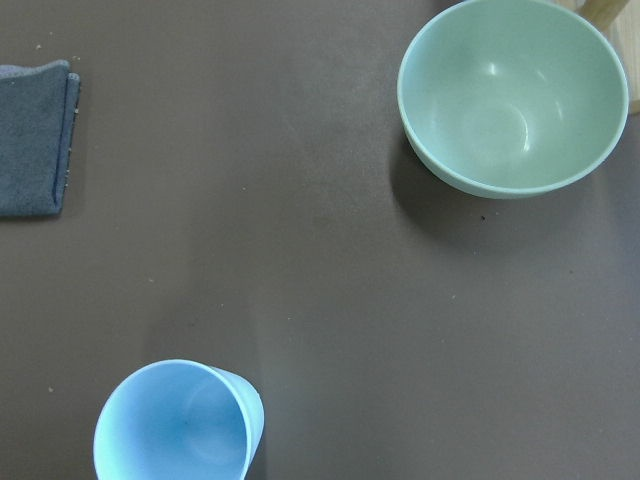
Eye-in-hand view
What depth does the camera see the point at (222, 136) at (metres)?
approximately 0.348 metres
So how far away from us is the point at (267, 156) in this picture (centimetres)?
approximately 34.1 centimetres
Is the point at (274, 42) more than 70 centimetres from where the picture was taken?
no
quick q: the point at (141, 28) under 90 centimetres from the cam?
yes
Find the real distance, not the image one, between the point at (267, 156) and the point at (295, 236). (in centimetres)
approximately 6.5 centimetres
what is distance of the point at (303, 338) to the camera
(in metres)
approximately 0.307 metres
